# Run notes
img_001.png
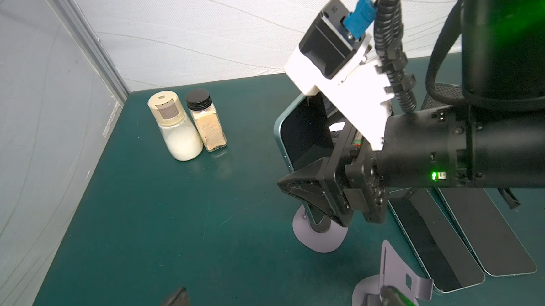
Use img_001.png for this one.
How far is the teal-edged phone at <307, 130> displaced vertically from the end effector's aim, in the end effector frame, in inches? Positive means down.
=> -1.4
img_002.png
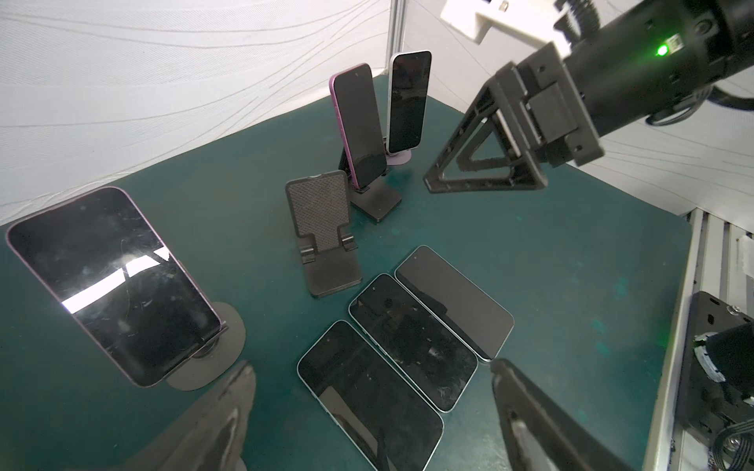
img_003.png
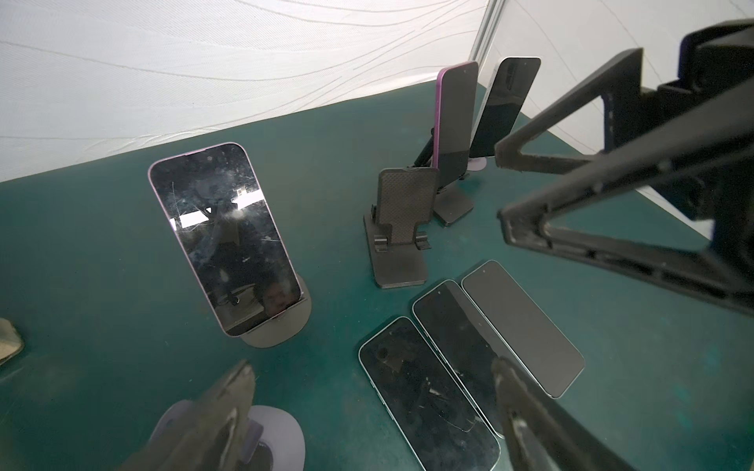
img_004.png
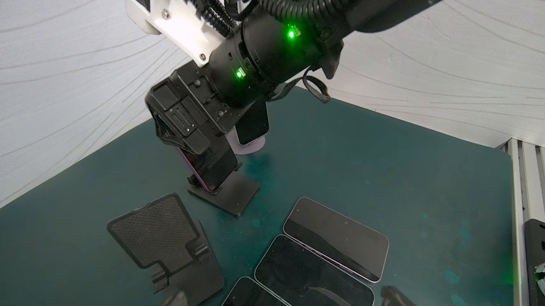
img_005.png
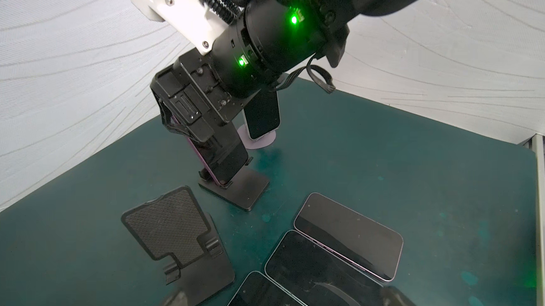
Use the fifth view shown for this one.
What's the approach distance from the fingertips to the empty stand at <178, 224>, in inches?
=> 5.0
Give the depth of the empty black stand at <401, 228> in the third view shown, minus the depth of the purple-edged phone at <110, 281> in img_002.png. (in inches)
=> 4.4
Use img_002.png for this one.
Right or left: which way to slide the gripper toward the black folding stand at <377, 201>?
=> right
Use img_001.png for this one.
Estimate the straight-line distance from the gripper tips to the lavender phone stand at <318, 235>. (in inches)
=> 9.3
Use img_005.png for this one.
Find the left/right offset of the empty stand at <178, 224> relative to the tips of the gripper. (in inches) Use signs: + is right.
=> -4.5
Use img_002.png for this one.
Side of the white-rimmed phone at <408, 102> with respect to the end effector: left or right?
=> right
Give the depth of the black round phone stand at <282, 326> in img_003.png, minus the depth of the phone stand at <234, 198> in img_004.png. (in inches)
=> -2.7
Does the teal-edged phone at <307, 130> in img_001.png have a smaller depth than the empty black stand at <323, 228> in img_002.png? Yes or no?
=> Yes
